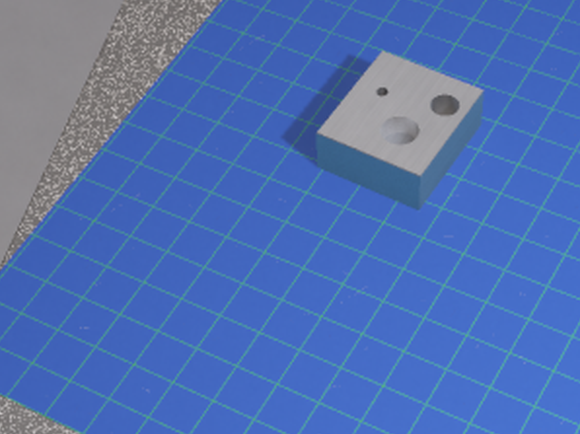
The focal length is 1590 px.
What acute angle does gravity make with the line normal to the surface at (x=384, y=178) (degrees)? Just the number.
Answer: 90
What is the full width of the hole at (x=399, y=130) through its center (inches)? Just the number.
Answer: 1.0
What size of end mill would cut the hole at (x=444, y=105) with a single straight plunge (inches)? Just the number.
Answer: 0.8
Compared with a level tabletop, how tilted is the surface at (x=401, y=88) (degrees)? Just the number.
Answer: 0
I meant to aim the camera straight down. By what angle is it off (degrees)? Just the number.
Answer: 40
